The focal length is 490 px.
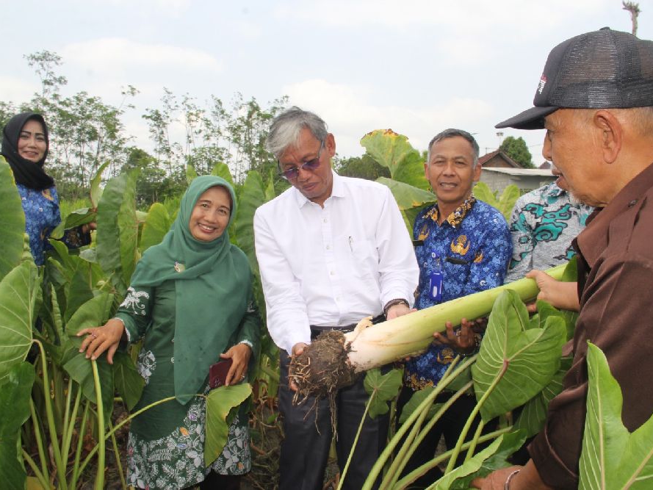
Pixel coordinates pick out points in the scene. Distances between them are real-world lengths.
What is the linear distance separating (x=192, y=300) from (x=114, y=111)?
17.7m

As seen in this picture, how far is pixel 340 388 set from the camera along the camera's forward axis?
1882 millimetres

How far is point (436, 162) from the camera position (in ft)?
7.75

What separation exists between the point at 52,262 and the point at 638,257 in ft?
9.99

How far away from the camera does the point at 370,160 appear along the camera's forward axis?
2826 cm

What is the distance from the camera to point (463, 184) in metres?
2.30

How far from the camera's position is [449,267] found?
88.5 inches

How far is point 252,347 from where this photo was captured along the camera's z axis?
2335 millimetres

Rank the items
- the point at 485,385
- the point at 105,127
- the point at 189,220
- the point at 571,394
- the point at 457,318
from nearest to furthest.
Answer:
the point at 571,394
the point at 485,385
the point at 457,318
the point at 189,220
the point at 105,127

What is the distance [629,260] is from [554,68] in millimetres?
478

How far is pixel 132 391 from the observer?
85.4 inches

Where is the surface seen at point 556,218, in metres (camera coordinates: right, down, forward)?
(1.07, -0.12, 2.28)

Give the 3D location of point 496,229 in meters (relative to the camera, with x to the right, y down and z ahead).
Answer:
(0.76, -0.07, 2.20)

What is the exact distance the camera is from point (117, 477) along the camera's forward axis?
2.98 m

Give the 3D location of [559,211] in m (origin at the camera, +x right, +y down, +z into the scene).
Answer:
(1.09, -0.15, 2.29)

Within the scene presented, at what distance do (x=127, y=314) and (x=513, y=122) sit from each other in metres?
1.74

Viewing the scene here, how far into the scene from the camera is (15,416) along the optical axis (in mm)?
1400

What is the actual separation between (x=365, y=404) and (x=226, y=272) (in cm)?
89

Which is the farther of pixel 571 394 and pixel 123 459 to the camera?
pixel 123 459

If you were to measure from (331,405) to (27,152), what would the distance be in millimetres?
2791

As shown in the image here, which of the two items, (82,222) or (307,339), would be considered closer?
(307,339)

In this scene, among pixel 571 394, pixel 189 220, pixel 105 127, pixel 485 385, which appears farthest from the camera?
pixel 105 127

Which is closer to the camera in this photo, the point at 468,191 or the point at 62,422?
the point at 468,191
